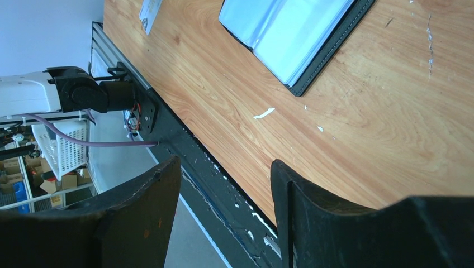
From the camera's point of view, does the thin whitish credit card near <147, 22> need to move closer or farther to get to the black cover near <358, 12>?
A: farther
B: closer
B
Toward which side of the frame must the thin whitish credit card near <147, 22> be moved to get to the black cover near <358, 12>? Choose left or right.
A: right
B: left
A
